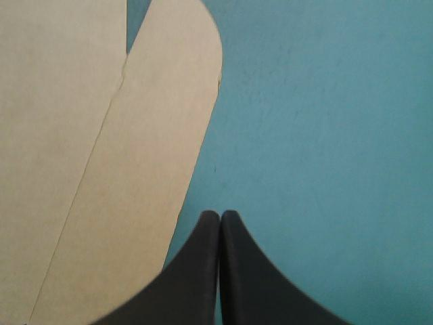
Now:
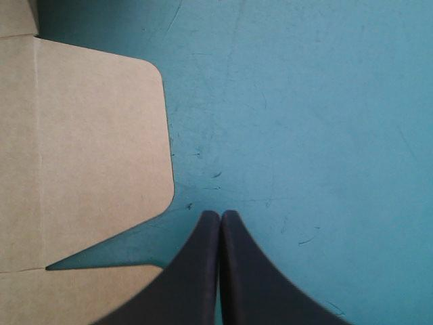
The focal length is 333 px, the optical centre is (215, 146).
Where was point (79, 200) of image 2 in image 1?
[51, 248]
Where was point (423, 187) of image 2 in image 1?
[325, 244]
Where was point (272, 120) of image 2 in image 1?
[218, 185]
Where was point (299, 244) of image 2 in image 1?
hidden
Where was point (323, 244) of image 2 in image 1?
hidden
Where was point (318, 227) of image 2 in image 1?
hidden
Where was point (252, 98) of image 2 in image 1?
[203, 166]
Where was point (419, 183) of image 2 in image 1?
[323, 241]
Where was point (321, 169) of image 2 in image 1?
[251, 227]
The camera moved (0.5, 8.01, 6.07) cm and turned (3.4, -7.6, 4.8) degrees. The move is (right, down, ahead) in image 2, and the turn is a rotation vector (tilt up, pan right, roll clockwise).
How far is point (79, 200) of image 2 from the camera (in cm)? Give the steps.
Same point in image 1: (51, 248)
Lens distortion: small
With the camera's turn undone = (51, 248) rotated by (-3.4, 7.6, -4.8) degrees = (109, 275)
Parallax in y = 275 - 200 = 75 px
Pixels from centre = 275 - 146 = 129 px
Depth = (focal length × move down - pixels from centre × move ahead) / parallax = (333 × 8.01 - 129 × 6.07) / 75 = (2667.33 - 783.03) / 75 = 1884.3 / 75 = 25.1 cm
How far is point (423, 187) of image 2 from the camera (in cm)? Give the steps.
Same point in image 1: (325, 244)
Lens distortion: small
With the camera's turn undone = (325, 244) rotated by (-3.4, 7.6, -4.8) degrees = (389, 260)
Parallax in y = 260 - 187 = 73 px
Pixels from centre = 260 - 146 = 114 px
Depth = (focal length × move down - pixels from centre × move ahead) / parallax = (333 × 8.01 - 114 × 6.07) / 73 = (2667.33 - 691.98) / 73 = 1975.35 / 73 = 27.1 cm
